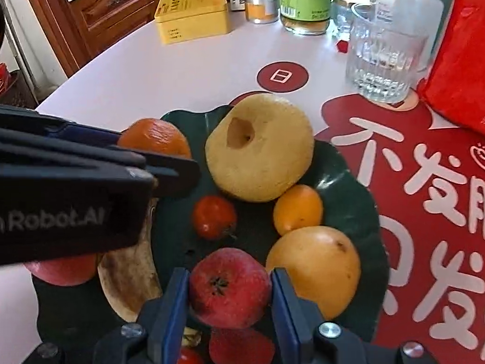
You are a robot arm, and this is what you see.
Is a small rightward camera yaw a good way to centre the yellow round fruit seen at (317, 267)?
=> Yes
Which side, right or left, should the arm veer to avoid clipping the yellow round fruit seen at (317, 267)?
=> Left
